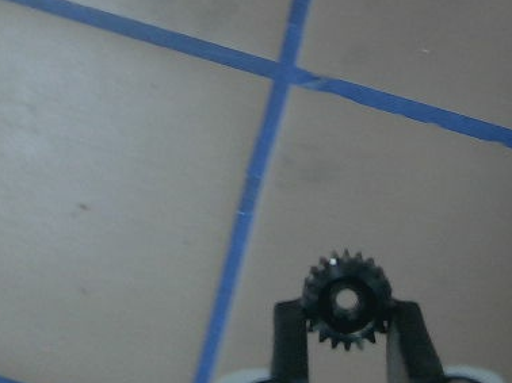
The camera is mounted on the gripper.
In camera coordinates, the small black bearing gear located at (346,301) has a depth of 152 millimeters.
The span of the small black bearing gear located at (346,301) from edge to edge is 21 millimeters.
